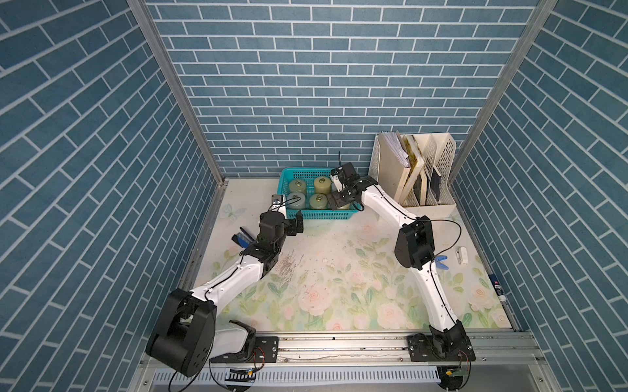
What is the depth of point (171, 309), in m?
0.430
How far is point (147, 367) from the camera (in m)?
0.723
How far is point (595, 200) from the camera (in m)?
0.594
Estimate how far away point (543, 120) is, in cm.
73.2
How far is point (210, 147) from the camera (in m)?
1.119
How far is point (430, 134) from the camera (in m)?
1.040
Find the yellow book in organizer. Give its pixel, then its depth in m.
(413, 161), 0.944 m
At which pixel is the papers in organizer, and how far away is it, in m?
(393, 140), 0.963 m
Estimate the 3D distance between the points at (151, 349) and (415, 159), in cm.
93.1
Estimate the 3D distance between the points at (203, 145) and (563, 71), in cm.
129.2
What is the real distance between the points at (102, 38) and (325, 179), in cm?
81.3
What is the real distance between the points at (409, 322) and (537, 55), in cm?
95.5
